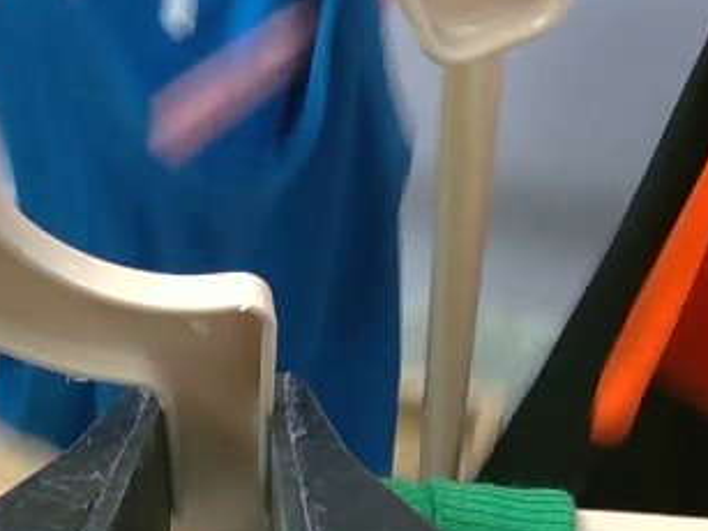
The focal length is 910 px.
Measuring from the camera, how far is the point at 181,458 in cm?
12.6

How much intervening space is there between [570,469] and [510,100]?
0.302m

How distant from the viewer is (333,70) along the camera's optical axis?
40.7 cm

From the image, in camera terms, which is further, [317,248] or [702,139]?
[317,248]

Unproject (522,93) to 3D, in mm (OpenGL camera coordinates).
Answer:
(120, 124, -675)

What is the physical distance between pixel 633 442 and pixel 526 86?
0.287m

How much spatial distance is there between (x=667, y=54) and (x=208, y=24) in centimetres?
36.6

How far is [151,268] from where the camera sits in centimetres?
35.1

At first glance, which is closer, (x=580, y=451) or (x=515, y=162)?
(x=580, y=451)

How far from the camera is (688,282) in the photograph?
0.369 metres

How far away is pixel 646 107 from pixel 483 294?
0.217 m

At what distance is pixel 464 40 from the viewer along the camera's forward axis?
95 mm

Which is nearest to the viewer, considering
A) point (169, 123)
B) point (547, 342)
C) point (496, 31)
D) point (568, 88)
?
point (496, 31)

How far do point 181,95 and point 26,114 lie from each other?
0.084 meters

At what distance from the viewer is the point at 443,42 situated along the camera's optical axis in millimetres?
95

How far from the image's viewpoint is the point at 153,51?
351 millimetres

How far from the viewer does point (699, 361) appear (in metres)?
0.424

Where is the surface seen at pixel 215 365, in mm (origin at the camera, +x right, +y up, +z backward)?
(-18, -13, -117)

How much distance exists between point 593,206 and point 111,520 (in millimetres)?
667

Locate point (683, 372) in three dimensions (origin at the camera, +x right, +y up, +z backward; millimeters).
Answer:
(151, -50, -435)

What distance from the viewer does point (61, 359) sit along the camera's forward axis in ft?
0.366

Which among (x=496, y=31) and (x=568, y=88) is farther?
(x=568, y=88)

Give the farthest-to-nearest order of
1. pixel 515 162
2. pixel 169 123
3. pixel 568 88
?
pixel 515 162 > pixel 568 88 > pixel 169 123
